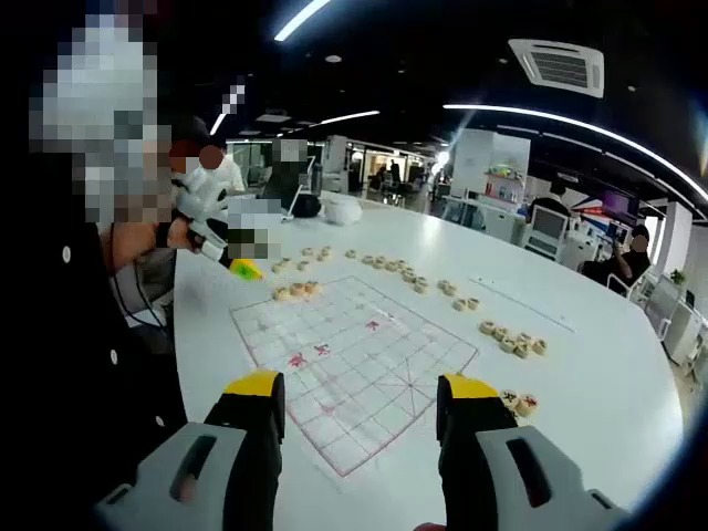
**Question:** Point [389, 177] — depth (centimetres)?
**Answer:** 498.5 cm.

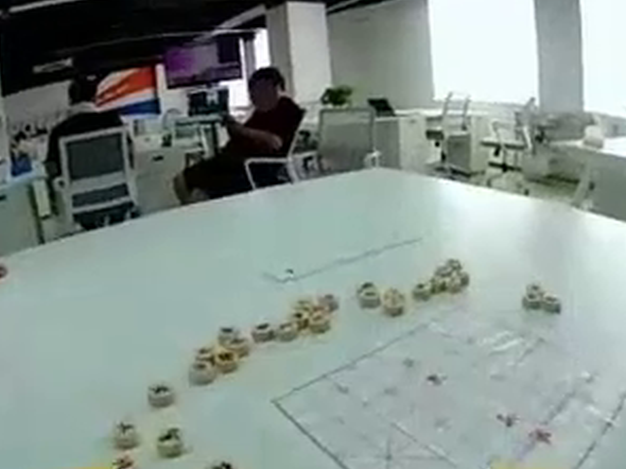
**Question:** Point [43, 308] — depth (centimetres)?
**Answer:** 61.2 cm.

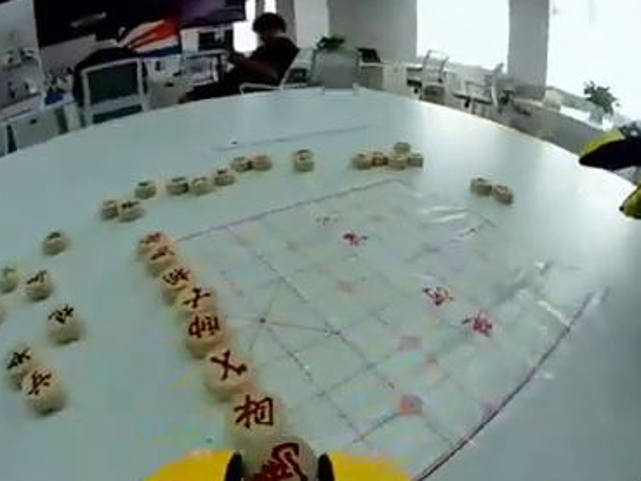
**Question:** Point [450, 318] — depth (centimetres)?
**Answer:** 21.4 cm.

